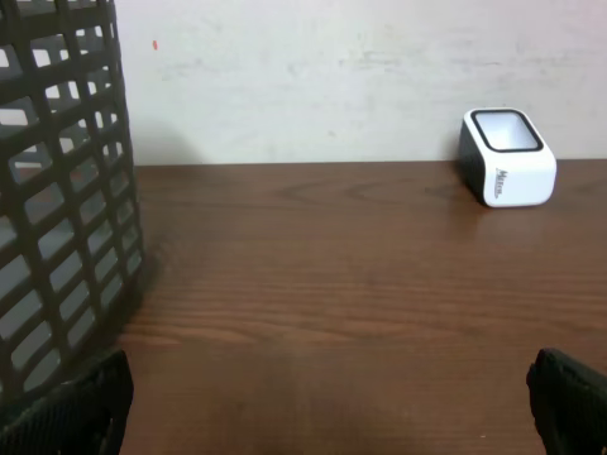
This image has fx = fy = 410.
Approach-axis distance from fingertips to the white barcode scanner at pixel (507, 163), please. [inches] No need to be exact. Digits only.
15

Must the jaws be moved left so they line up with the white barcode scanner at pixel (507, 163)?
no

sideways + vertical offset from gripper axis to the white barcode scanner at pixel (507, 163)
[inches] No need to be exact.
8 to the right and 3 down

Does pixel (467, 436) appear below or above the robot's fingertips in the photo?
below

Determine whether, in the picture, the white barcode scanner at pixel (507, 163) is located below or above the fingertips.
above

